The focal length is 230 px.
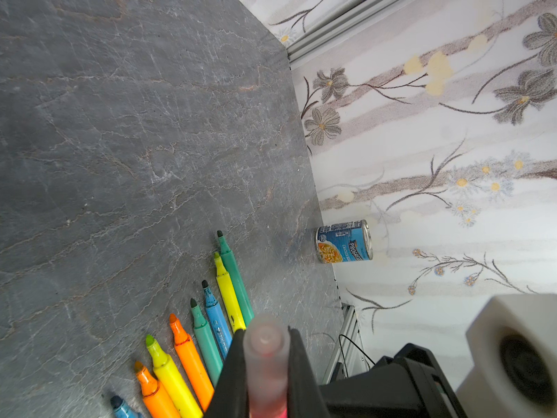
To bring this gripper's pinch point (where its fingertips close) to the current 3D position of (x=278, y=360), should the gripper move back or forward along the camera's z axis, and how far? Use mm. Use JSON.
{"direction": "back", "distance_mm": 18}

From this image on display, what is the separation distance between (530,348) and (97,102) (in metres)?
0.28

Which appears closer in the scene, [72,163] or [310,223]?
[72,163]

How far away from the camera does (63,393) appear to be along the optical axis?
0.463 ft

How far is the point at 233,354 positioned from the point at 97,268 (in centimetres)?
14.9

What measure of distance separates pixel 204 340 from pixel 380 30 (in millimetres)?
725

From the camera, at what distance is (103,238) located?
0.17 metres

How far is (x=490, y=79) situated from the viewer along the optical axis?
0.52 meters

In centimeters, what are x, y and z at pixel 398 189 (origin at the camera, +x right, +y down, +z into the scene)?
(31.3, -4.8, 62.7)

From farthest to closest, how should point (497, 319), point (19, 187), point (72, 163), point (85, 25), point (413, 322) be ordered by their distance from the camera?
point (413, 322) > point (85, 25) > point (72, 163) > point (19, 187) > point (497, 319)

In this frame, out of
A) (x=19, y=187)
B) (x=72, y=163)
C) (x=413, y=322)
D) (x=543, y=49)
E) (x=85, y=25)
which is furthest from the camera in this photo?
(x=413, y=322)

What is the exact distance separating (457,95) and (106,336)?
72.9 cm

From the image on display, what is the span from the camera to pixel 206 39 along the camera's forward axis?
324 mm

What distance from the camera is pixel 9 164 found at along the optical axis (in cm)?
13.5

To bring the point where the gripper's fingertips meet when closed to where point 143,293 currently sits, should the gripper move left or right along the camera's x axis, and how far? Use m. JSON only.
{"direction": "left", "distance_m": 0.109}

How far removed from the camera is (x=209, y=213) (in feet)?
0.90

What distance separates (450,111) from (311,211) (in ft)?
1.27

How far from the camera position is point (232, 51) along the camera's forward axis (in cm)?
37.9

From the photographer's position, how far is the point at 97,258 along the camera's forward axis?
168 mm

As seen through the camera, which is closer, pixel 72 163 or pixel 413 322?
pixel 72 163

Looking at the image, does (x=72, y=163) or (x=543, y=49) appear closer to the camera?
(x=72, y=163)

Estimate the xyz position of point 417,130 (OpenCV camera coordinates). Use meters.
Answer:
(0.340, -0.181, 0.588)

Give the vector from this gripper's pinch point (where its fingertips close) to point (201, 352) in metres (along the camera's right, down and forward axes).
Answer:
(-0.072, 0.083, 0.135)

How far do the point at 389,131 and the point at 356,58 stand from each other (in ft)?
0.66

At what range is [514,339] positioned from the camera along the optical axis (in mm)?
80

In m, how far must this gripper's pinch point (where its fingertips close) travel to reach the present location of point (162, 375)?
0.15

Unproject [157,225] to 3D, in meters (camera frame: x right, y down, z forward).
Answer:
(-0.113, 0.014, 0.213)
